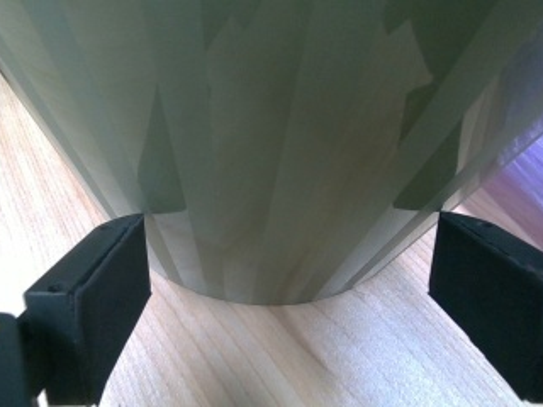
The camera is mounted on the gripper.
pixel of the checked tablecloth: no checked tablecloth in view
camera-to-point at (114, 238) distance: 7.6 cm
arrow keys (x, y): not found
the point at (189, 226) depth (from camera): 8.6 cm
can see the bucket wall: yes
